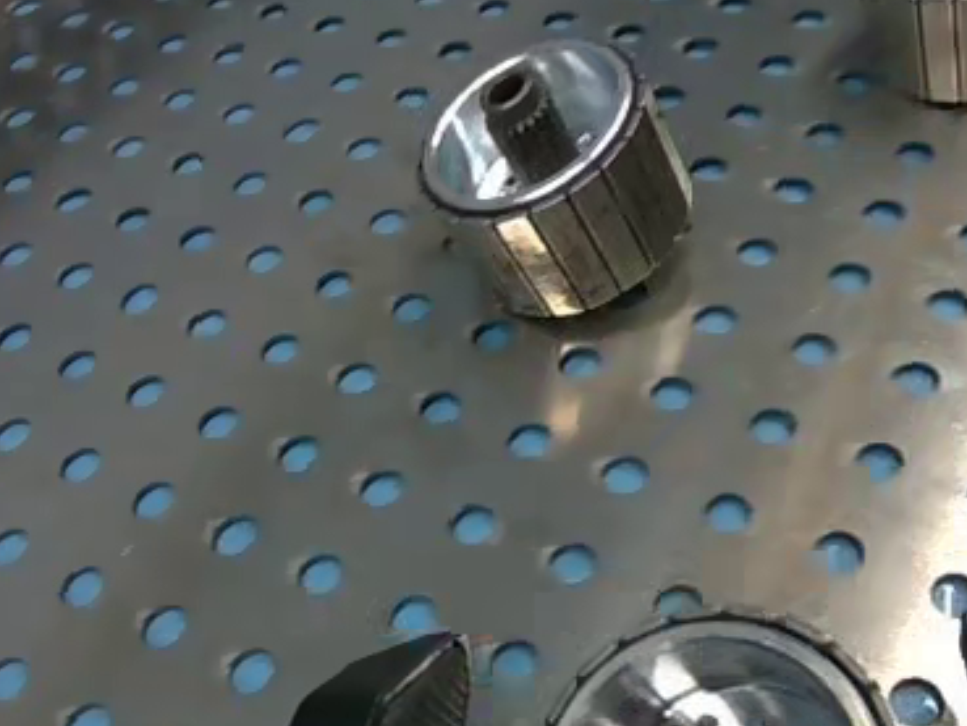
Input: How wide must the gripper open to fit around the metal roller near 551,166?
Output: I'd say 33 mm.
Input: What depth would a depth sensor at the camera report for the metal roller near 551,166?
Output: Maybe 150 mm.
